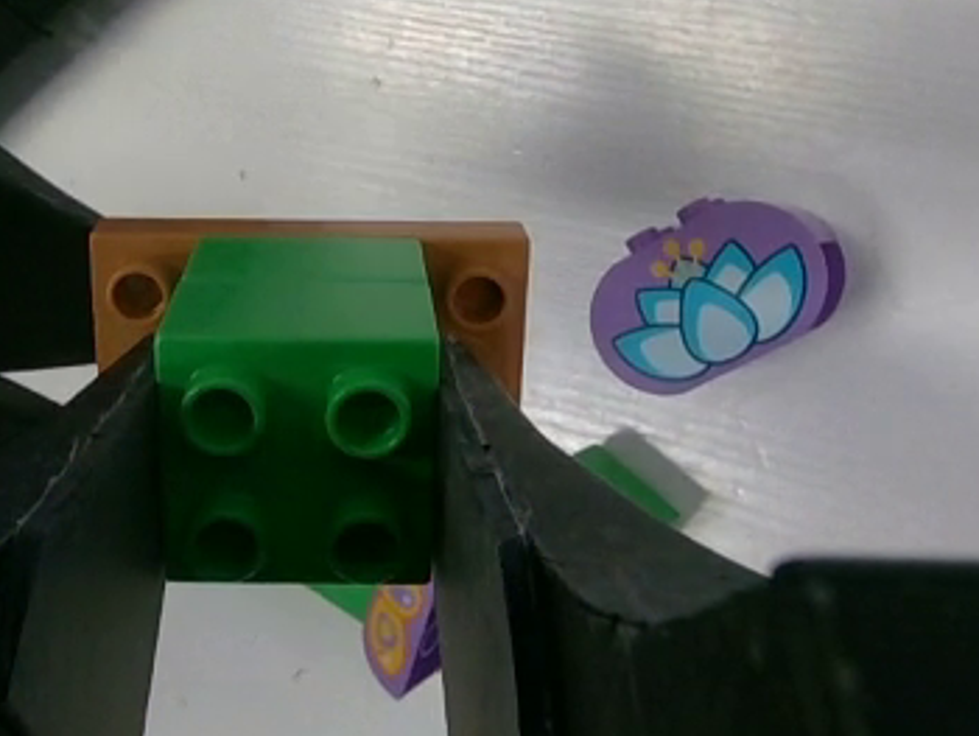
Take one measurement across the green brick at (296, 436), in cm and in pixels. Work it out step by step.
True size: about 4.6 cm
Endpoints: (296, 239), (296, 580)
Apparent size = 580 - 239 = 341 px
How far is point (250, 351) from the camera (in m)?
0.125
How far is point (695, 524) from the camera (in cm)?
31.4
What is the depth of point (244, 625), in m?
0.402
